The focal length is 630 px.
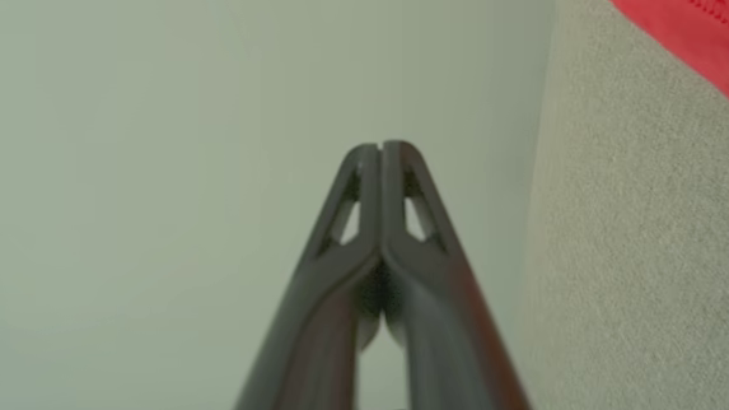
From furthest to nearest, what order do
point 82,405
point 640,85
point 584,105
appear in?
point 82,405
point 584,105
point 640,85

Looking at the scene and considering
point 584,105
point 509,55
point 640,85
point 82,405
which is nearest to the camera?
point 640,85

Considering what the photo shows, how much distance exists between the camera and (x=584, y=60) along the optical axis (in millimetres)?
362

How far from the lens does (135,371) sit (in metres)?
1.203

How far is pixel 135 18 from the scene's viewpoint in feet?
2.477

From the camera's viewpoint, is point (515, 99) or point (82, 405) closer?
point (515, 99)

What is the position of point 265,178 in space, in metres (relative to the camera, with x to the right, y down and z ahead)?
(-0.146, -0.038, 0.940)

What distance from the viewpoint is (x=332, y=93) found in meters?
0.853

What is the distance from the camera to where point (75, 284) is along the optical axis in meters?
1.047

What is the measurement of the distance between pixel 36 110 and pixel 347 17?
1.432 feet

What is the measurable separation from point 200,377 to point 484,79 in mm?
782

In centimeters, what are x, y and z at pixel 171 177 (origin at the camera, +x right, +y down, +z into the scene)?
(-28.1, -3.9, 92.1)

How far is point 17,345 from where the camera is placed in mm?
1130

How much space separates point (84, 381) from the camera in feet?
3.970

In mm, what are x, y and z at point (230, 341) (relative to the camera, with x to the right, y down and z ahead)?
(-238, 244, 1173)

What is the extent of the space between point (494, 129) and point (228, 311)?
55.6 cm

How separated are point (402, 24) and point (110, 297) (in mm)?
672

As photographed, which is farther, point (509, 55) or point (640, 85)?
point (509, 55)

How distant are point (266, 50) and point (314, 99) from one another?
0.099 m

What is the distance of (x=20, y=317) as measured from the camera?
3.565ft

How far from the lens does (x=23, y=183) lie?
35.59 inches

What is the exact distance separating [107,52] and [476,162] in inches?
21.44
